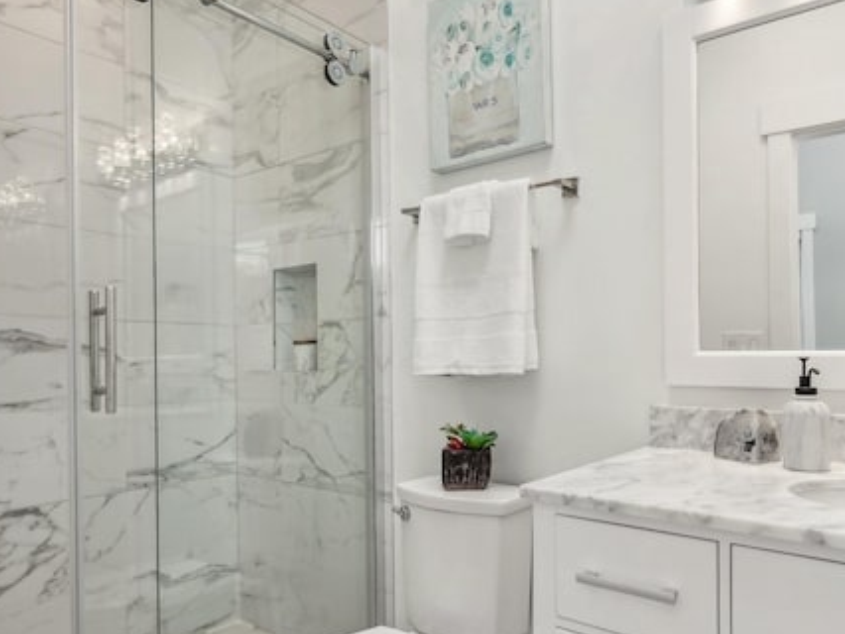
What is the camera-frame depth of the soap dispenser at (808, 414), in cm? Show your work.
Opposite edges: (805, 355), (805, 472)
Actual span across the line of sight ≈ 21.7 cm
Span in pixels = 472 − 355 = 117 px
Focal length ≈ 620 px
Distance = focal length × actual span / span in pixels = 620 × 21.7 / 117 = 115.0 cm
